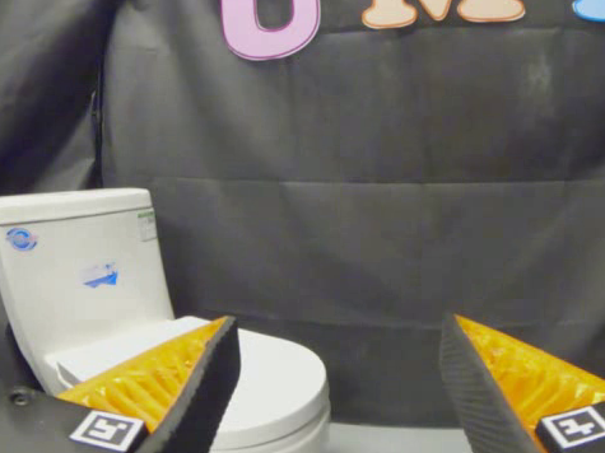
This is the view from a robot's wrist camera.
### Would you say the tank @ (71, 266) or the white toilet @ (278, 388) is farther from the camera? Reply in plain English.
Between the tank @ (71, 266) and the white toilet @ (278, 388), the one lying at greater depth is the tank.

### Distance of pixel (569, 8) from the lens? (in cm) Reply in plain English.
Looking through the camera, pixel (569, 8) is about 59.1cm away.

### Can you tell how far pixel (80, 162) is from the camera? (in cm) Reply in plain English.
The range from the camera to pixel (80, 162) is 93.9cm.

### Pixel (176, 48) and pixel (540, 130): which one is nearer to the camera? Reply in plain English.
From the camera's viewpoint, the closer of pixel (176, 48) and pixel (540, 130) is pixel (540, 130).

